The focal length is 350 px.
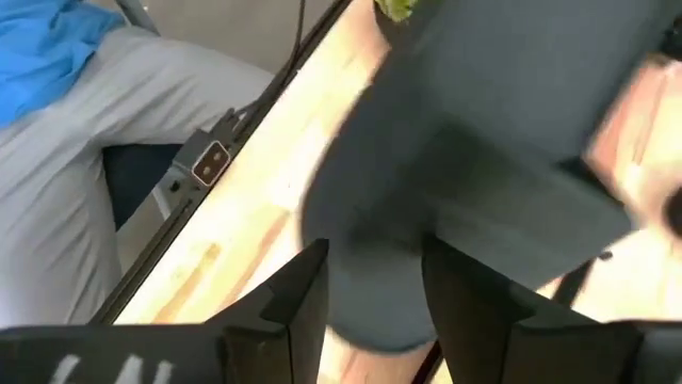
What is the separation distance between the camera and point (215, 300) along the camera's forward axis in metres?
0.35

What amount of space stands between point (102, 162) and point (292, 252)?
1.684 feet

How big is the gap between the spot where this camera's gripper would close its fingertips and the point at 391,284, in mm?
22

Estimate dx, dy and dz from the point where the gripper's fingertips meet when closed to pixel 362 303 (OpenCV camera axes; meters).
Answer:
(-0.005, 0.024, 0.022)

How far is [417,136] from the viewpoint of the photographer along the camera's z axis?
9.3 cm

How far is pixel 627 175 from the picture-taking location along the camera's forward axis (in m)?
0.40

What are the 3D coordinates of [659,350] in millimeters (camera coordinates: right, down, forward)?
(32, 16, 35)

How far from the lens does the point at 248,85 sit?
2.201 feet

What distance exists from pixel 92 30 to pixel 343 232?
734mm

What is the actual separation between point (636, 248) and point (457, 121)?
41.3 centimetres

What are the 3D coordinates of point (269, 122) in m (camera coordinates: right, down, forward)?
(-0.097, -0.086, 0.422)

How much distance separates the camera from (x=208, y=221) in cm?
38.1

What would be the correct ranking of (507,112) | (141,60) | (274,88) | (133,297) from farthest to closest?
(141,60)
(274,88)
(133,297)
(507,112)

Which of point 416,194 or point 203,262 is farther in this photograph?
point 203,262

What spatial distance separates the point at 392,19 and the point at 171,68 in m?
0.45

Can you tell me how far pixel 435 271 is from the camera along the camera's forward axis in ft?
0.30

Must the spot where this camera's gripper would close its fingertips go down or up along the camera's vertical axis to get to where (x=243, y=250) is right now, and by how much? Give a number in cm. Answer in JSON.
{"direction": "down", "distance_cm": 4.3}

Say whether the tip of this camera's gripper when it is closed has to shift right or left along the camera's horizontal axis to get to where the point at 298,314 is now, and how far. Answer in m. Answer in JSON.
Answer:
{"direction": "left", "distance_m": 0.020}

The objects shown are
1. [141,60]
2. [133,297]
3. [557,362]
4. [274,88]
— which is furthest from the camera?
[141,60]

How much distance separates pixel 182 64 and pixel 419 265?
0.68 meters

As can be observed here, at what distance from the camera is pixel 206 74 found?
0.66m

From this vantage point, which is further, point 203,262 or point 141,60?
point 141,60

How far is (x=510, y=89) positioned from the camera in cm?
8.9

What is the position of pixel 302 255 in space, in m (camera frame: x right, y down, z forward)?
(-0.012, 0.016, 0.090)

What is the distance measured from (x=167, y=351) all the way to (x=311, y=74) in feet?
1.46

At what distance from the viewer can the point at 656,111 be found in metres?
0.43

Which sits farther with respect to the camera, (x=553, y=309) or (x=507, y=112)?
(x=507, y=112)
